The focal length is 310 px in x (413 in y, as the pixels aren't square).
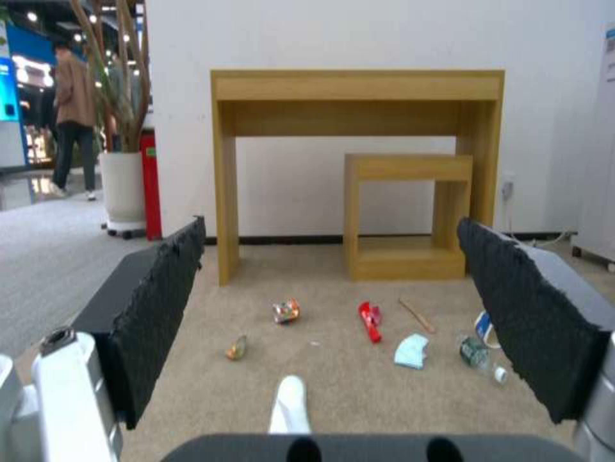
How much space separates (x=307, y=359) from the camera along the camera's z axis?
3.294 feet

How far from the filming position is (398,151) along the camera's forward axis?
207.0cm

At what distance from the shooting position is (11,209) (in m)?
3.426

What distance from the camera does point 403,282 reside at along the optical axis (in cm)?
155.5

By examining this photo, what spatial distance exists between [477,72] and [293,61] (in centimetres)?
108.8

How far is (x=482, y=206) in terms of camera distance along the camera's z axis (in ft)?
5.006

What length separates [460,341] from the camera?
1084 mm

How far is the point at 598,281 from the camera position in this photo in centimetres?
154.0

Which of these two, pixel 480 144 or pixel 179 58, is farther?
pixel 179 58

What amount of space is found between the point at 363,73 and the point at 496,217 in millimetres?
1403

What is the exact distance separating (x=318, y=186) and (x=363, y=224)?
37.5cm

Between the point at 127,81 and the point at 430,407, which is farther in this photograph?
the point at 127,81

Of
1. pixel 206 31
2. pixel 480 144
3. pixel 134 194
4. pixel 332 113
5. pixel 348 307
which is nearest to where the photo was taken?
pixel 348 307

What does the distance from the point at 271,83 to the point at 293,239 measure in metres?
0.924

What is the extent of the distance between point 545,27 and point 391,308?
6.096ft

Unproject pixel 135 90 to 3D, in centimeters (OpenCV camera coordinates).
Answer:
(-133.3, -79.7, 233.8)

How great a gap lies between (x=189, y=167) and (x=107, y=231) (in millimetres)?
887

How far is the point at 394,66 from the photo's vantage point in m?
2.004

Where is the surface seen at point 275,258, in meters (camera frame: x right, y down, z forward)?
(-0.205, 0.135, 1.883)

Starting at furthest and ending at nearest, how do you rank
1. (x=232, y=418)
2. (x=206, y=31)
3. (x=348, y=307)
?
(x=206, y=31) > (x=348, y=307) > (x=232, y=418)

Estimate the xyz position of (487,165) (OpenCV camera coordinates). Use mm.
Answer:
(880, -232, 1492)

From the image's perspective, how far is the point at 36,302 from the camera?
1.375 metres

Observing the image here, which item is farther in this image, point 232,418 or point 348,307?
point 348,307
